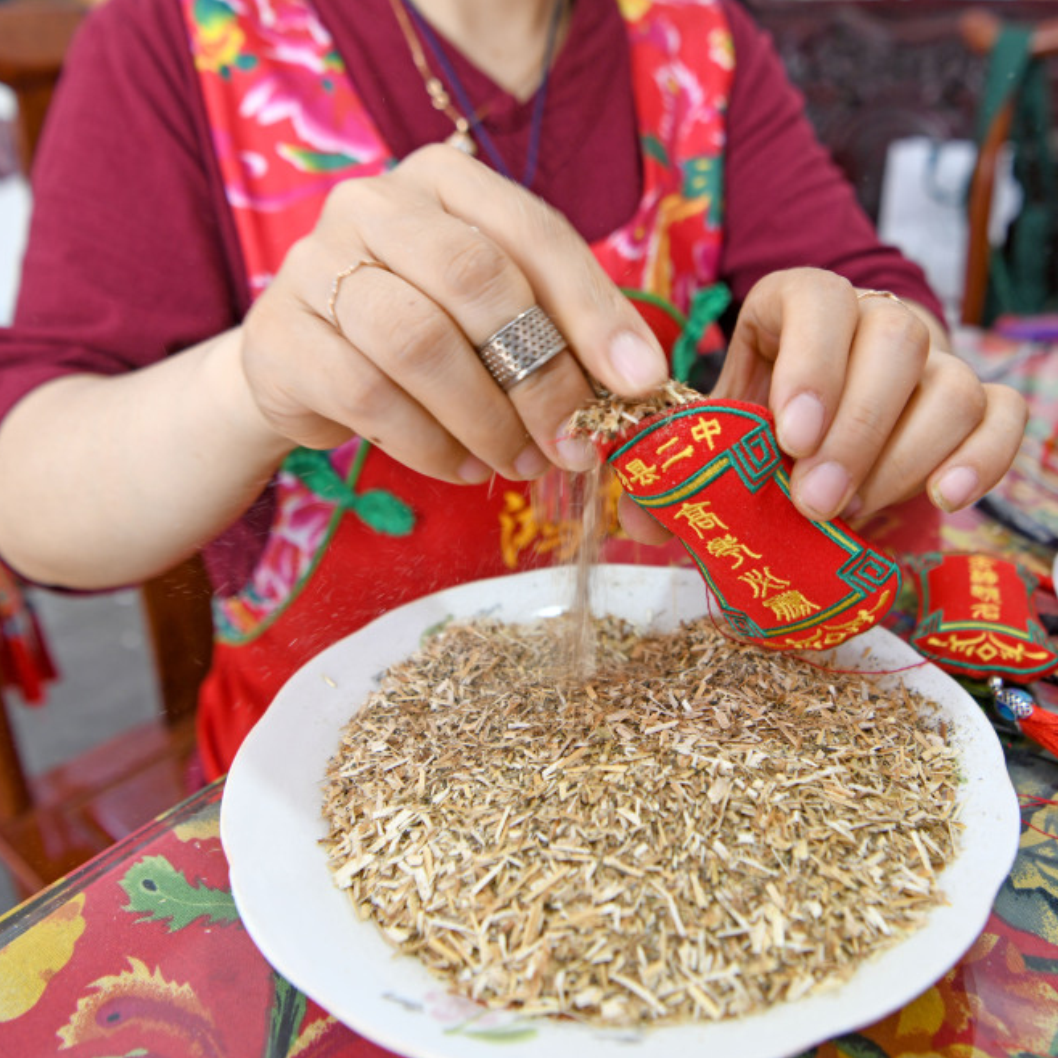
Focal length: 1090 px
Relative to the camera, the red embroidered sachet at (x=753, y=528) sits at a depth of 33 centimetres.
